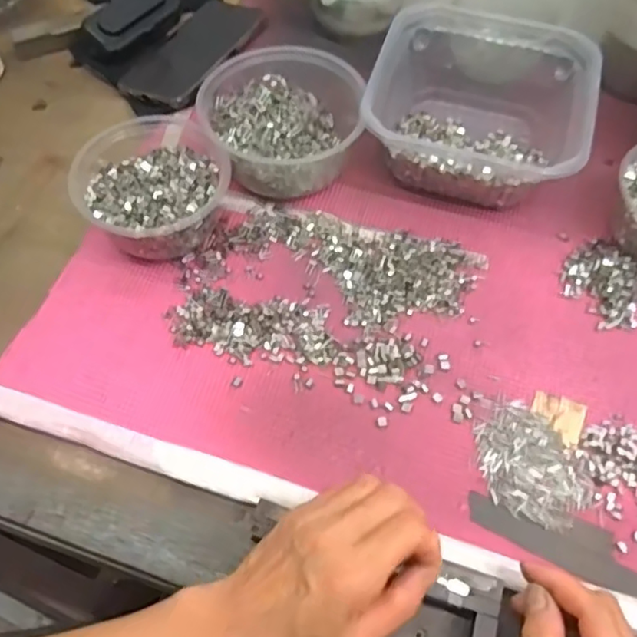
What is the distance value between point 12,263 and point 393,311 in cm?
30.3

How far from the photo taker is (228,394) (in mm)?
427

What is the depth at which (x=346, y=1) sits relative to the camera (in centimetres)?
59.6

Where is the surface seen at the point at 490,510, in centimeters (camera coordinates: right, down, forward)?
(11.0, 12.2, 39.0)

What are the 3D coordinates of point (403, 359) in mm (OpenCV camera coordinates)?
(61, 29, 439)

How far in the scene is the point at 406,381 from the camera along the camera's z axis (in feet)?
1.414

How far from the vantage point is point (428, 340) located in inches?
17.69

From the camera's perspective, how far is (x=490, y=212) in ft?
1.693

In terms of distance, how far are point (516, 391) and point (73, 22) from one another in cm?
54.5

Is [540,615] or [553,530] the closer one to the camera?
[540,615]

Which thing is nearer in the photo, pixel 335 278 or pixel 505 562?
pixel 505 562

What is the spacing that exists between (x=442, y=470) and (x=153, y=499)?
19.0 centimetres

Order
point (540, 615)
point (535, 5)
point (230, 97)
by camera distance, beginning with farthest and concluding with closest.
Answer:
point (535, 5), point (230, 97), point (540, 615)

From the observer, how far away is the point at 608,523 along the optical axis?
0.384 meters

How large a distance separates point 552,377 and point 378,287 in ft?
0.464

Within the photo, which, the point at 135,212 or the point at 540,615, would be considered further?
the point at 135,212

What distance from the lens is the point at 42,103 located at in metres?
0.586

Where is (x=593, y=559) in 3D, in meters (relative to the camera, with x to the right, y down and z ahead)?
(0.168, 0.148, 0.374)

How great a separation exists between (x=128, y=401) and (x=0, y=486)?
0.098 meters

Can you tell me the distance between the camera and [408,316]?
1.506 feet

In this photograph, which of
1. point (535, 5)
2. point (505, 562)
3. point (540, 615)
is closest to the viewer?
point (540, 615)

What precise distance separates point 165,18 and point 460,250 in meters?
0.401

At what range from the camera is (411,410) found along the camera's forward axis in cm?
42.1
